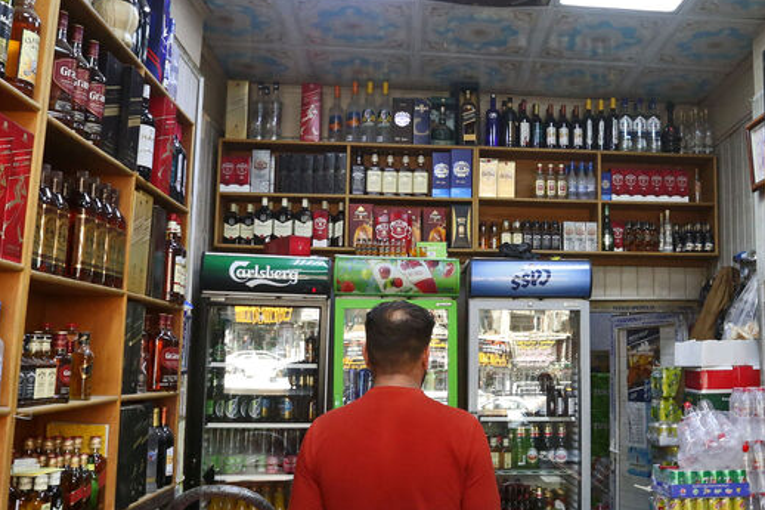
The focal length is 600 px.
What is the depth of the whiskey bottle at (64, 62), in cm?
191.7
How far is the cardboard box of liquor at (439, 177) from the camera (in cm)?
471.5
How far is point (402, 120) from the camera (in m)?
4.79
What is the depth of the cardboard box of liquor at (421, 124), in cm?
479.3
